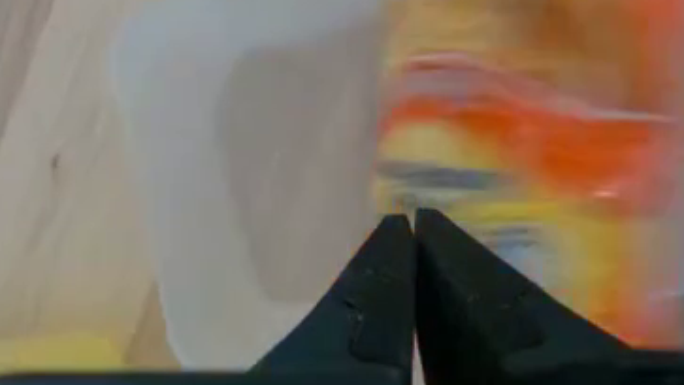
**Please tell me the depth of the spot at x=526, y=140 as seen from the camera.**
roughly 22.5 cm

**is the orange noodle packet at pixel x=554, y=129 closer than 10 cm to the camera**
no

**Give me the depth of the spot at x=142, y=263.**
roughly 27.5 cm

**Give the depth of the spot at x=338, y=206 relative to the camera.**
roughly 26.0 cm

